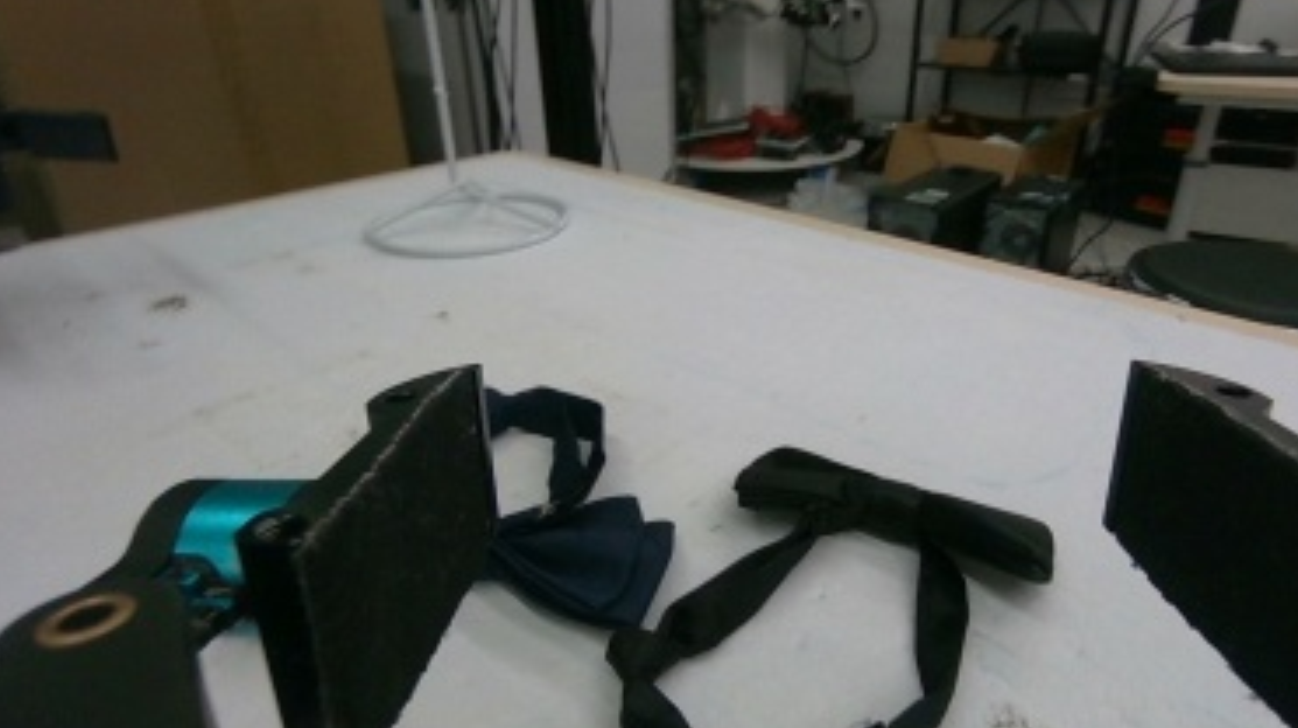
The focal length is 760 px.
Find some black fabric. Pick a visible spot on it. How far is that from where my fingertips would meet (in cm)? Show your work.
Where the fingertips would meet: at (781, 417), depth ≈ 11.2 cm
Black fabric: at (841, 498), depth ≈ 23.3 cm
Ahead = object depth - fingertip depth = 23.3 - 11.2 = 12.1 cm
Right of the fingertips ≈ 2.8 cm
Down from the fingertips ≈ 3.2 cm
Distance = sqrt(ahead^2 + right^2 + down^2) = sqrt(12.1^2 + 2.8^2 + 3.2^2) = 12.8 cm
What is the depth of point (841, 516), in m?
0.234
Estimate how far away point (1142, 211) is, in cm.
254.3
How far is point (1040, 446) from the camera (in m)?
0.286
